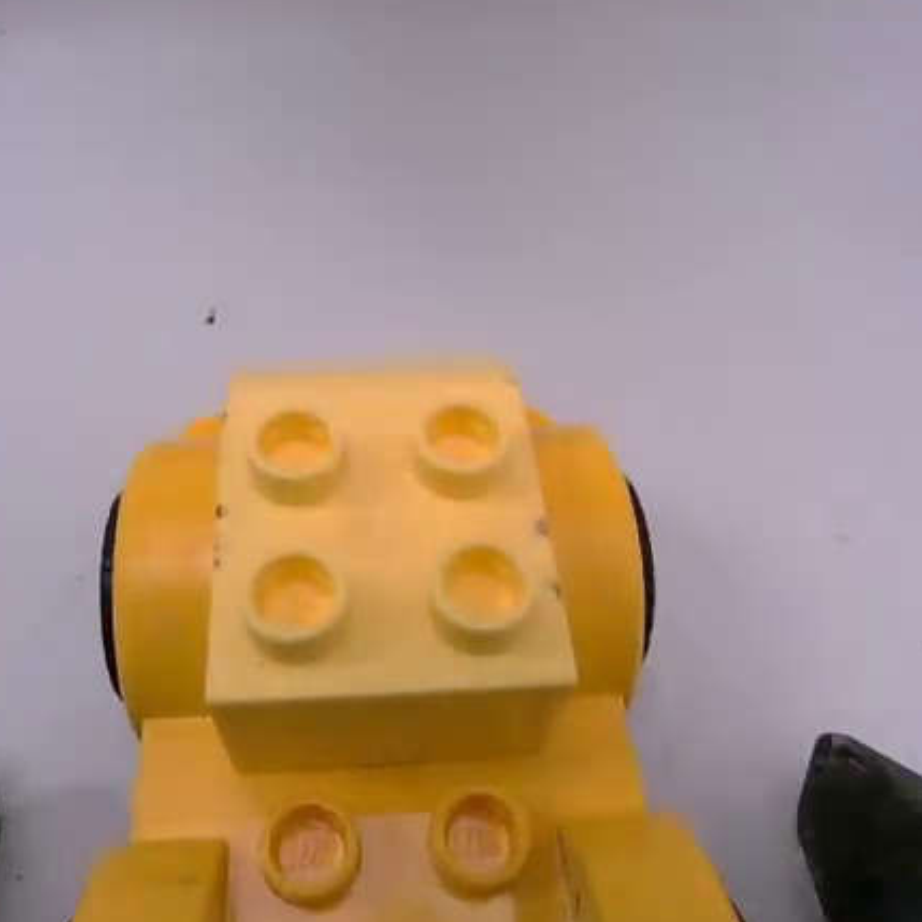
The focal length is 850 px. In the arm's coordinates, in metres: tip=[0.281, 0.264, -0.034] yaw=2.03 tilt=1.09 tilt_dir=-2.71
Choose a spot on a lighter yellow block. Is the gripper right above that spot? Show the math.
Lighter yellow block: at (385, 488)
Going straight down, the gripper lands at: (393, 787)
Gap right in the picture ≈ -0.001 m
Gap up in the picture ≈ 0.017 m
Picture right, in the arm's axes = (cos(yaw), sin(yaw)) = (cos(2.03), sin(2.03)) = (-0.443, 0.896)
Picture up, in the arm's axes = (-sin(yaw), cos(yaw)) = (-0.896, -0.443)
Move = gap right × picture right + gap up × picture up = -0.001 × (-0.443, 0.896) + 0.017 × (-0.896, -0.443) = (-0.015, -0.008) m
Goal = tip + move = (0.281, 0.264) + (-0.015, -0.008) = (0.266, 0.256) m
Distance to move = √((-0.015)² + (-0.008)²) = 0.017 m
Lined up (within 0.02 m)? 0.017 < 0.02, so yes
